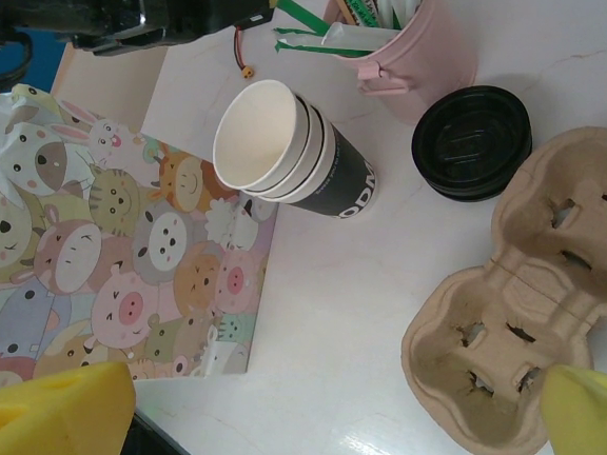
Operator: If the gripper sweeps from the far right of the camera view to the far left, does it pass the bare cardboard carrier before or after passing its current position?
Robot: Before.
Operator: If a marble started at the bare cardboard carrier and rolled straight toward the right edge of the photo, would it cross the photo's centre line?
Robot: No.
